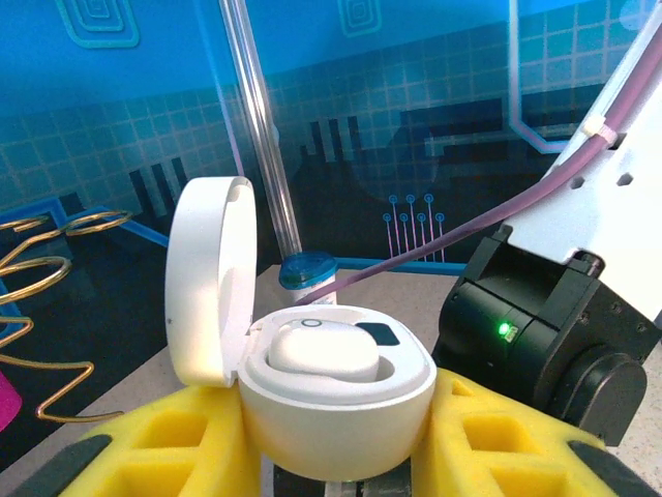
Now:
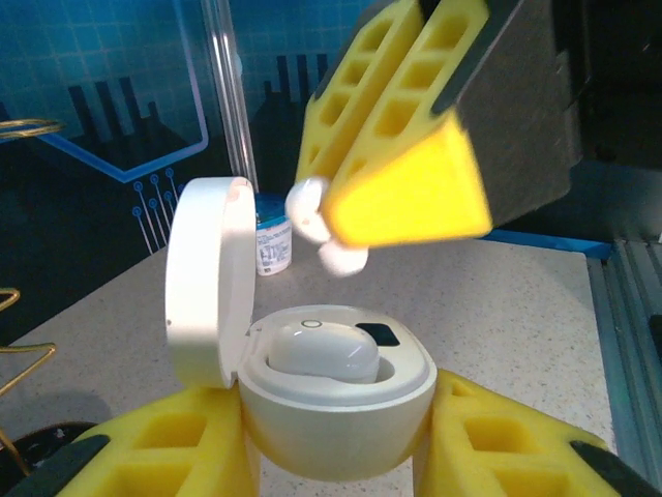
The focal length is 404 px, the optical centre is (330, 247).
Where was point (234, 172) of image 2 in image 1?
[277, 231]
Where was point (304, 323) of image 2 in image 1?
moved
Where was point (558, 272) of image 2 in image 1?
hidden
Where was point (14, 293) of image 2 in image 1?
[91, 367]
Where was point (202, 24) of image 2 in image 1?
[241, 102]
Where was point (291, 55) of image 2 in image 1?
[323, 120]
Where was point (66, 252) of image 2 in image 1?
[129, 320]
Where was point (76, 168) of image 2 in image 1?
[136, 243]
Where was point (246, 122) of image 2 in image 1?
[285, 183]
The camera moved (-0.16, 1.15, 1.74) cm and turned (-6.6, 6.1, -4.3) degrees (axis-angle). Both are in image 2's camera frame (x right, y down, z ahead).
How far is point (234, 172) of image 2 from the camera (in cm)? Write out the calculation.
Same point in image 1: (277, 231)
Lens distortion: small
With the camera's turn undone = (277, 231) rotated by (6.6, -6.1, 4.3) degrees = (235, 177)
Parallax in y = 177 - 172 = 5 px, too small to triangulate
Depth by eye ~ 91.0 cm
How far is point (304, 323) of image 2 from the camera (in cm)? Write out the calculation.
Same point in image 1: it moved, so can't triangulate
Depth by eye ~ 7.9 cm
